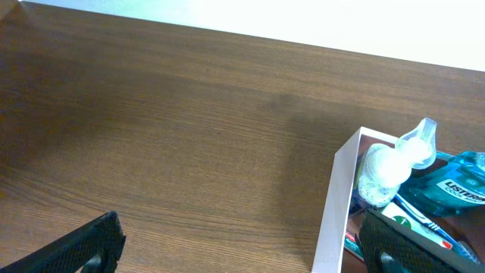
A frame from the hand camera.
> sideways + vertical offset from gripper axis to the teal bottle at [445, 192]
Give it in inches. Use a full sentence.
To center the teal bottle at [445, 192] on the tool axis, the gripper moves 10.5 inches right and 5.3 inches down.
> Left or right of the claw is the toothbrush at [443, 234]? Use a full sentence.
Measured against the claw, the toothbrush at [443, 234] lies right.
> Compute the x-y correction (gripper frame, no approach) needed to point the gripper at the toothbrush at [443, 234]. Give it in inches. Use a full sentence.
To line the gripper up with the toothbrush at [443, 234] in its own frame, it should move 10.5 inches right and 7.4 inches down.
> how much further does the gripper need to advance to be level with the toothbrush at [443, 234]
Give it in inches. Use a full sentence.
In the pointing direction, the distance still to close between the jaws and the toothbrush at [443, 234] is 6.5 inches.
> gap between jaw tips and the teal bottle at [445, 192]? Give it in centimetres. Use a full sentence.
The distance from the fingertips to the teal bottle at [445, 192] is 35.1 centimetres.
